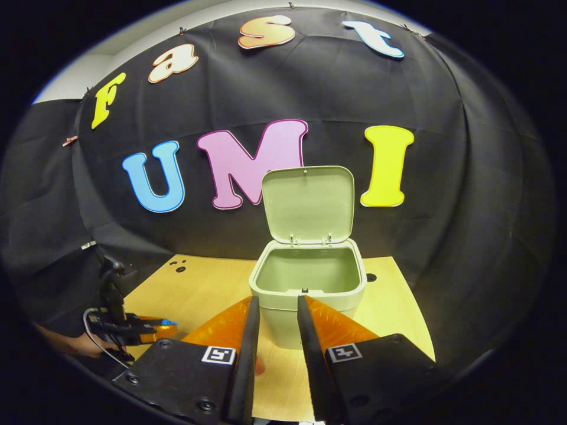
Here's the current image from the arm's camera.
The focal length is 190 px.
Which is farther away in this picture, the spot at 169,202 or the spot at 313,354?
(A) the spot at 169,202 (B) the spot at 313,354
(A)

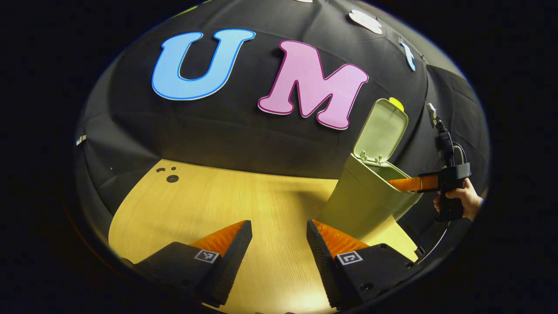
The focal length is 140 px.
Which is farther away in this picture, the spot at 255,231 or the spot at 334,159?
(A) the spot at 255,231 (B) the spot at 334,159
(B)

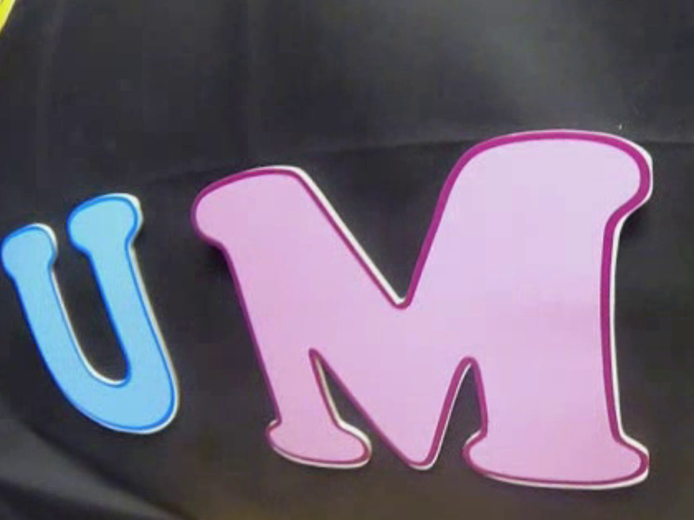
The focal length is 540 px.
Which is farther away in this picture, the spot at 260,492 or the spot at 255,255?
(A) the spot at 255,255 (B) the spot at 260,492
(B)

